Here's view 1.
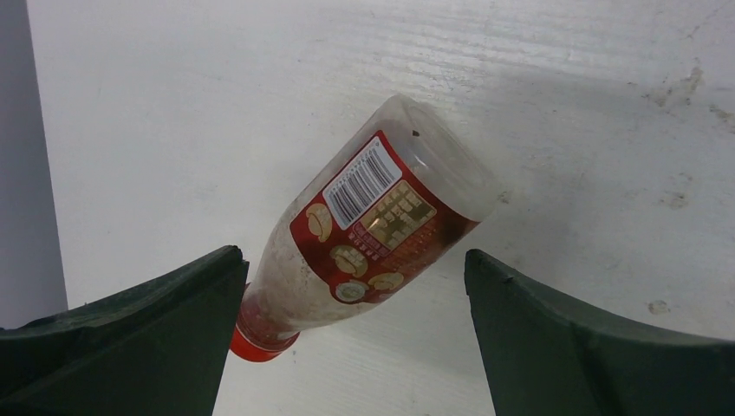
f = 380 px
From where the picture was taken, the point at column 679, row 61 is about 132 mm away.
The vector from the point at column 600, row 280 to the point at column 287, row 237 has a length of 135 mm.
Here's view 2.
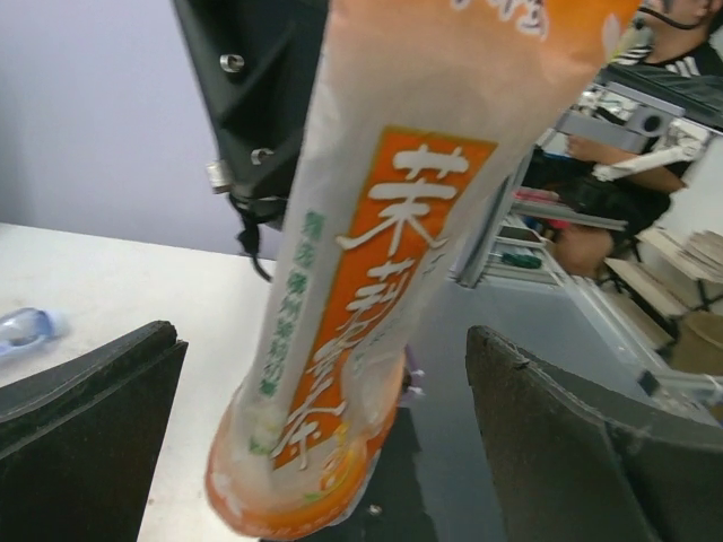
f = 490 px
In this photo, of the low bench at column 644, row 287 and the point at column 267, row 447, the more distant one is the low bench at column 644, row 287.
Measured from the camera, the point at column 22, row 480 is 73 mm away.
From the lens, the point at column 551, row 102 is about 71 mm away.
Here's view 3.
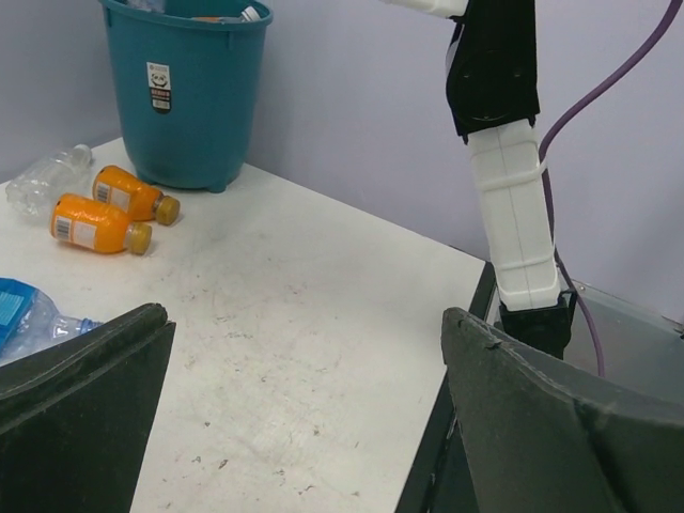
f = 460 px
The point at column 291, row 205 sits 787 mm from the camera.
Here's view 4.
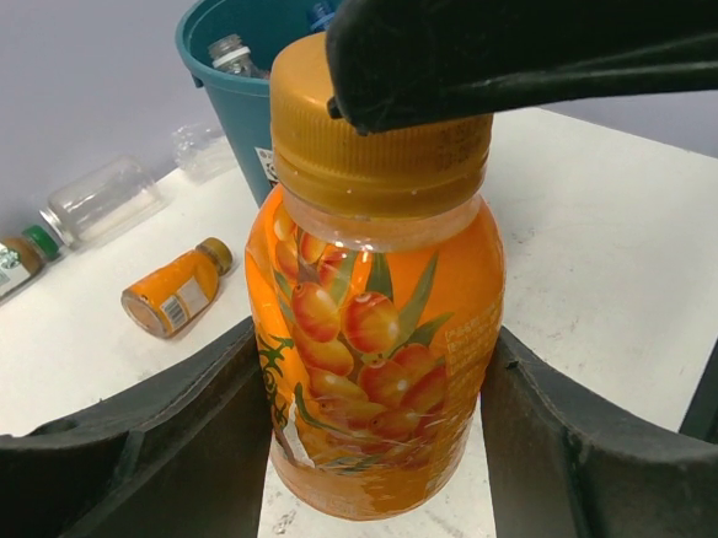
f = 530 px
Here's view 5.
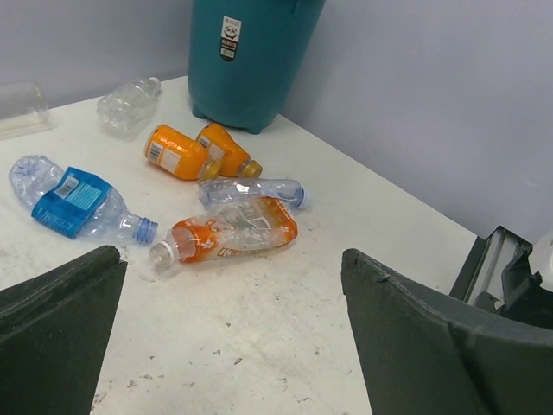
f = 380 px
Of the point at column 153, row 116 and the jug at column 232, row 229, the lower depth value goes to the jug at column 232, row 229.
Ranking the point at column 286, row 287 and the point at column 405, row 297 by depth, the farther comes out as the point at column 286, row 287.
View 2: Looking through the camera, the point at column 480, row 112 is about 68 mm away.
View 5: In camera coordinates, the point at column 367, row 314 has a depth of 119 mm.
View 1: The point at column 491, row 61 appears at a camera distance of 153 mm.
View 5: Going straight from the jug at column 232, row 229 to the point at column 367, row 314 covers 364 mm.
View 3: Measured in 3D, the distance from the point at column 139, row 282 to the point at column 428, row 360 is 374 mm.
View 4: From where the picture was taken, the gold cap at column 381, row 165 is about 81 mm away.
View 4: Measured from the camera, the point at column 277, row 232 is 100 mm away.
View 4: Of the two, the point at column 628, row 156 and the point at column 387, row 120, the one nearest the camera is the point at column 387, row 120.
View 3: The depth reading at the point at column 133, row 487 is 117 mm.
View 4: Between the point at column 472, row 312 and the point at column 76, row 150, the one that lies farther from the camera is the point at column 76, row 150.
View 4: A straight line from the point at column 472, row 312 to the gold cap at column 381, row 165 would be 36 mm long.
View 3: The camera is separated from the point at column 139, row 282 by 572 mm.
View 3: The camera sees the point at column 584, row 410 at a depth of 71 mm.
